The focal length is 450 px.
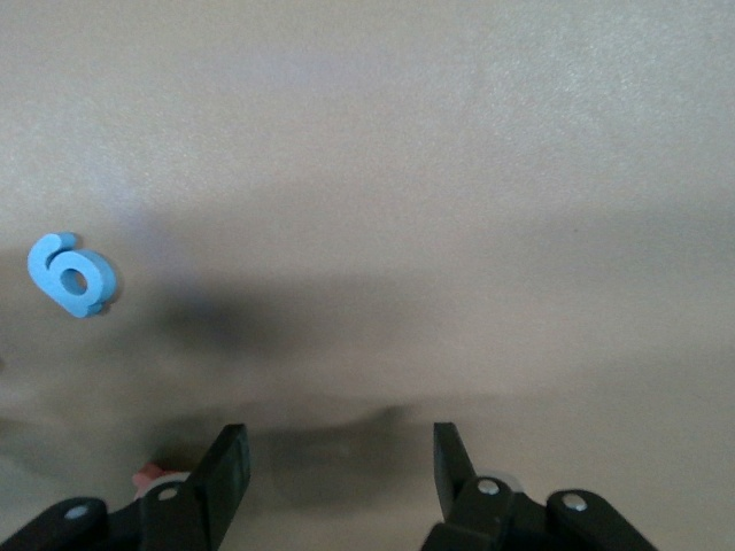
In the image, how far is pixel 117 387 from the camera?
0.632ft

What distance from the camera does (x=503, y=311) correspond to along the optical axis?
0.574 feet

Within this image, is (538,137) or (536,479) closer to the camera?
(538,137)

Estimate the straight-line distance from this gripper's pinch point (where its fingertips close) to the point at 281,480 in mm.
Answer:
50

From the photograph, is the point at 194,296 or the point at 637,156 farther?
the point at 194,296

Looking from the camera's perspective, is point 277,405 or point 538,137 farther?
point 277,405

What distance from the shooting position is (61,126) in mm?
176

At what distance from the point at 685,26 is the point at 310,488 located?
22.9 cm

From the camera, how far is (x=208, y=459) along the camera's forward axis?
128 millimetres

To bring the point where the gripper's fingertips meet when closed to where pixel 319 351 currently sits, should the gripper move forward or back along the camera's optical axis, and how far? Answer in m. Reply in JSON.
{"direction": "forward", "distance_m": 0.019}

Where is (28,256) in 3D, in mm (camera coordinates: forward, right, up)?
(186, -144, 9)

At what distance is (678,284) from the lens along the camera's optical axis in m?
0.169

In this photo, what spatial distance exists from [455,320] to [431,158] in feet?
0.209

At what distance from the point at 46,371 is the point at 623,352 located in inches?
9.59

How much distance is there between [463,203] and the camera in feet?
0.556

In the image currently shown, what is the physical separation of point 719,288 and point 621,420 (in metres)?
0.063

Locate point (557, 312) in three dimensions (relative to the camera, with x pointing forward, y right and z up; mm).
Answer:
(174, 73, -14)

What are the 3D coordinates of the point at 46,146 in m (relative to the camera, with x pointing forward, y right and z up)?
(0.177, -0.131, 0.053)

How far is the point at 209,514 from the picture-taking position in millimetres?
117

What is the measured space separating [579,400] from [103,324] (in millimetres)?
201

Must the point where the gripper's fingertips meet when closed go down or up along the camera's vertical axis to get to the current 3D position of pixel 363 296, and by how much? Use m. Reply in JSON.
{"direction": "up", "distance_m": 0.052}

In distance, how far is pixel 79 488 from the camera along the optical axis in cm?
20.2

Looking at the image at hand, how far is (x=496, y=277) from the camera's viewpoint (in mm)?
173

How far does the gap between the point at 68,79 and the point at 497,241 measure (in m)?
0.179

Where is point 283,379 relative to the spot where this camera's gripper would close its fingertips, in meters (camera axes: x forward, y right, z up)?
(0.022, -0.026, 0.017)
